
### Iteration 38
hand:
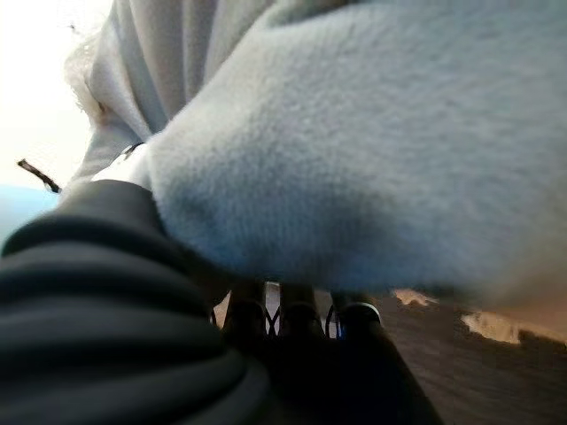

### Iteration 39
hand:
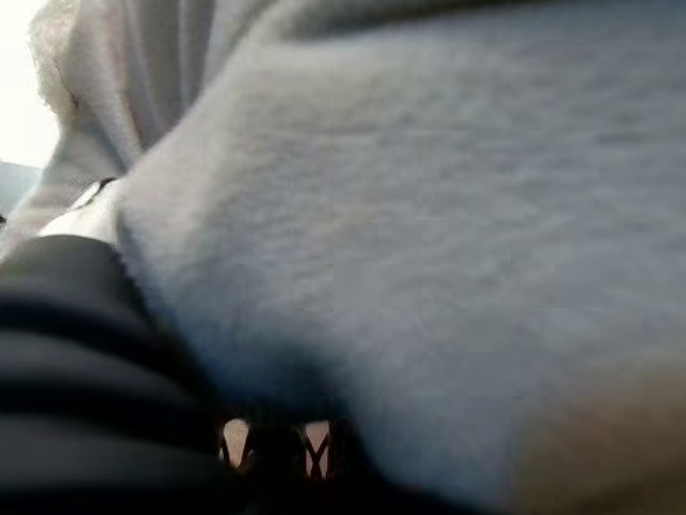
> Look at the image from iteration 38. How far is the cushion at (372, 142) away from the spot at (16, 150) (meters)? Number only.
1.774
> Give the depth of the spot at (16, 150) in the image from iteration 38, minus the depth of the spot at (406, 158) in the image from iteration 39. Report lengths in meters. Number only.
1.284
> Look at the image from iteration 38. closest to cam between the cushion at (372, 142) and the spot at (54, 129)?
cushion at (372, 142)
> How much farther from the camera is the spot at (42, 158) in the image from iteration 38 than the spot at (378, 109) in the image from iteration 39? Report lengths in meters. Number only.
1.338
